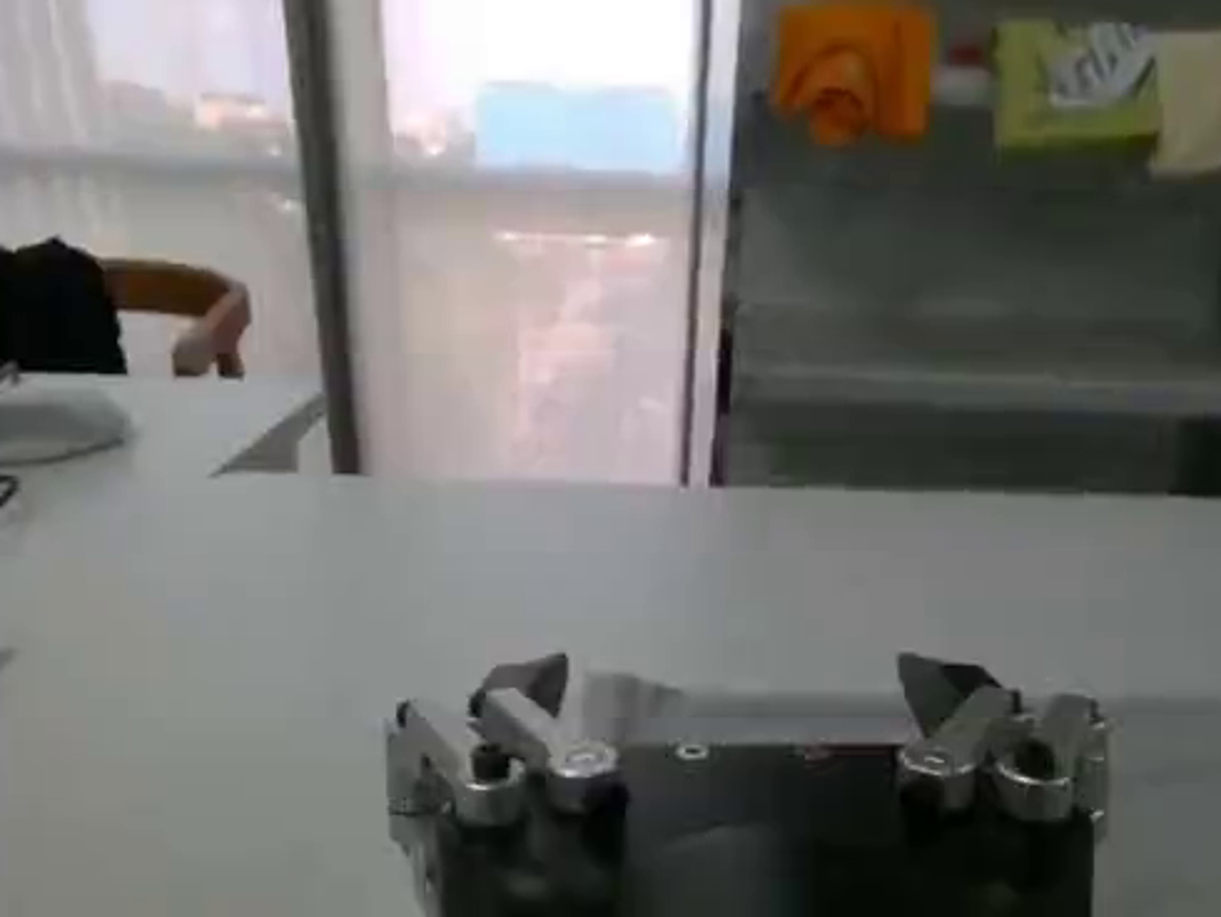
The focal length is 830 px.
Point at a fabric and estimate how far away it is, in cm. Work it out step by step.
Position in the image: (853, 76)
Edges: (777, 69), (931, 80)
Span in pixels = √((931 - 777)² + (80 - 69)²) = 154 px
Physical span ≈ 17.6 cm
Distance from the camera = focal length · physical span / span in pixels = 830 · 17.6 / 154 = 94.9 cm
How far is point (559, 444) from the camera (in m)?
1.677
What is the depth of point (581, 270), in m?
1.557
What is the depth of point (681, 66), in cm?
142.0
